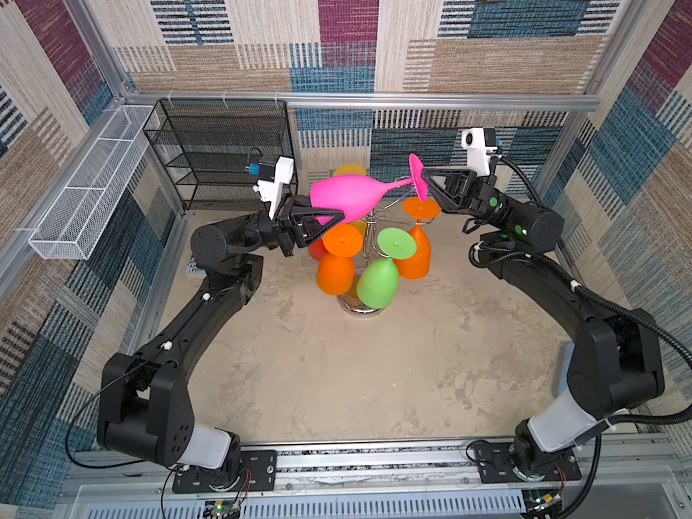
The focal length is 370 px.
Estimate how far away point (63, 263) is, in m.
0.756
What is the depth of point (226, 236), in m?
0.527
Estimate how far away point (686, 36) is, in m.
0.712
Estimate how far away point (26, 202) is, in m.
0.667
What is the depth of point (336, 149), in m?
1.131
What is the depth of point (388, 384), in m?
0.857
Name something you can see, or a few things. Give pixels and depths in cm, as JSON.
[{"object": "aluminium mounting rail", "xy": [318, 480], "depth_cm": 74.1}, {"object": "white wire mesh basket", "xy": [70, 229], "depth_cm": 71.3}]
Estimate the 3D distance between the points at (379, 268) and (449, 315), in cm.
33.4
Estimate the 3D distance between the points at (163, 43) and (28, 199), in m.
0.455
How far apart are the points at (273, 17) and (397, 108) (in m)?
0.389
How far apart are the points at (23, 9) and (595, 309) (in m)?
1.054
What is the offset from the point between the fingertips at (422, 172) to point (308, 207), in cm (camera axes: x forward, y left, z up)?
-0.8, 18.0, -5.5
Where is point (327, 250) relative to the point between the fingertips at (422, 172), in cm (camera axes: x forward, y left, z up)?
8.9, 15.5, -12.7
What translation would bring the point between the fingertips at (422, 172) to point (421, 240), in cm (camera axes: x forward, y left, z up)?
20.1, -3.9, -11.0
